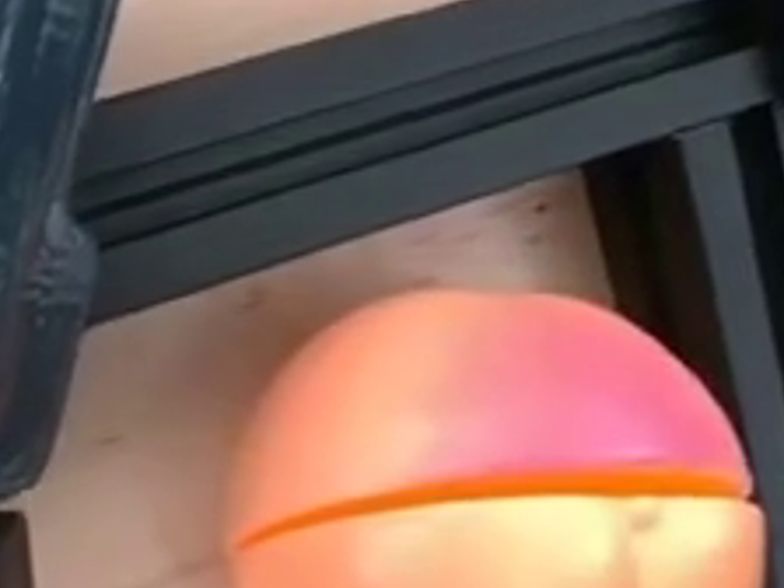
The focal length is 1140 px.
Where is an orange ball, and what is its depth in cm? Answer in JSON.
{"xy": [498, 540], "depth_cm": 9.7}
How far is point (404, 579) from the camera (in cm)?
9.8
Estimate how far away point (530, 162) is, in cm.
12.1
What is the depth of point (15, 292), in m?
0.096
